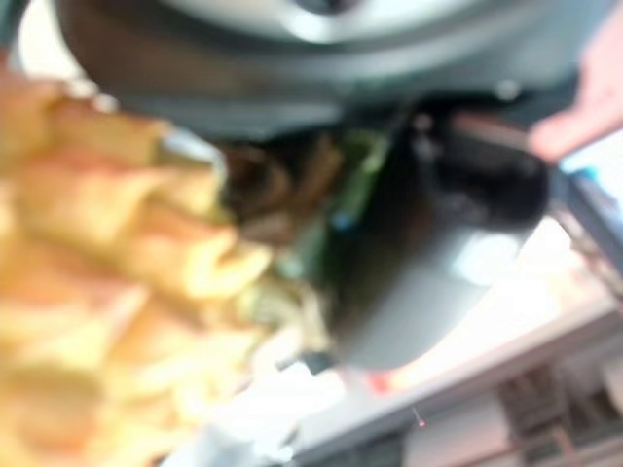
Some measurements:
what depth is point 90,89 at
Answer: approx. 6.5 cm
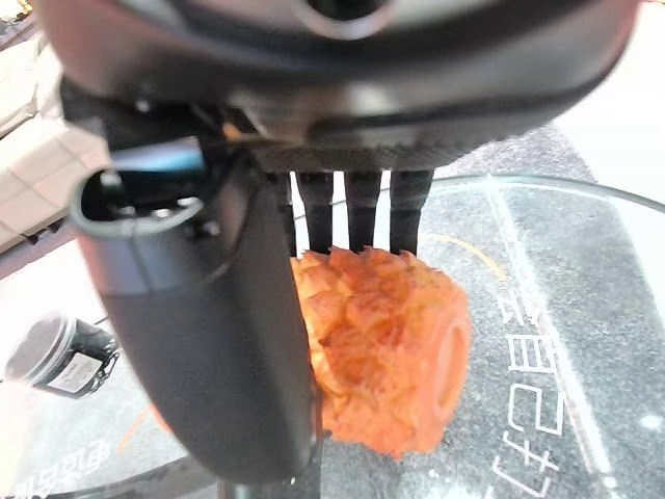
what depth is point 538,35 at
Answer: approx. 4.0 cm
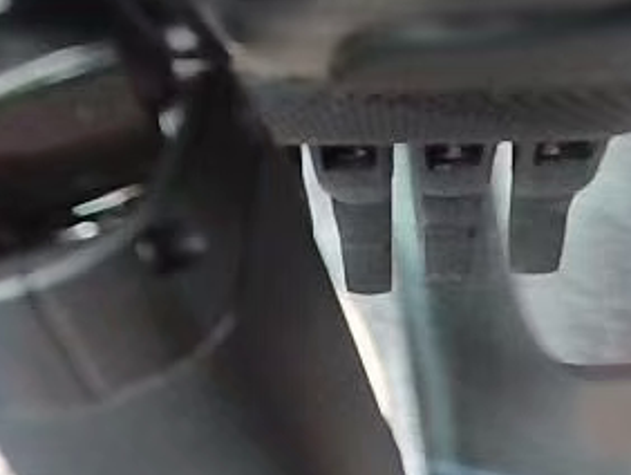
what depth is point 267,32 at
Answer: approx. 5.3 cm
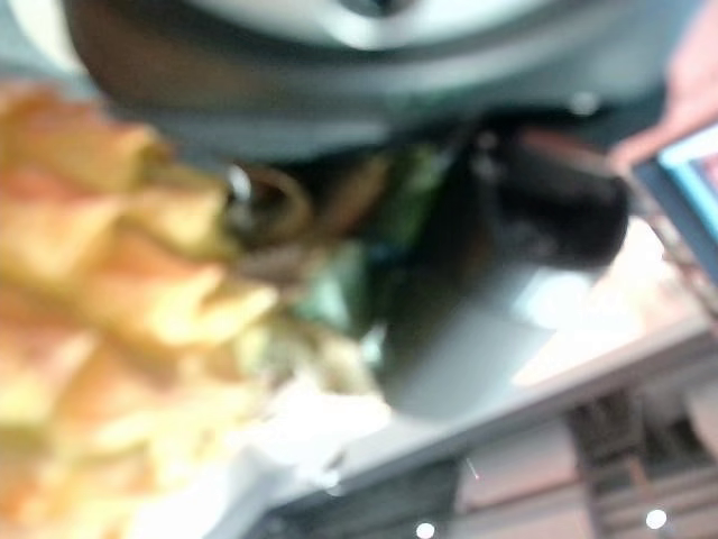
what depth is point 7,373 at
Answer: approx. 4.9 cm
